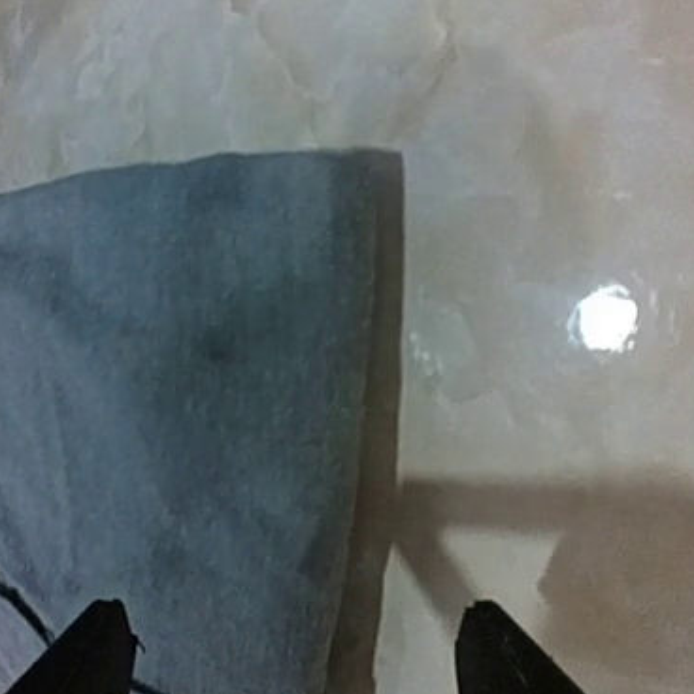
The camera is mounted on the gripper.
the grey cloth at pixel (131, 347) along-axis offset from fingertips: 5.3 cm
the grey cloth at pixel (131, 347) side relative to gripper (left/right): left
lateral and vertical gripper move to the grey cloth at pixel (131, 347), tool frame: left 3.4 cm, up 2.4 cm
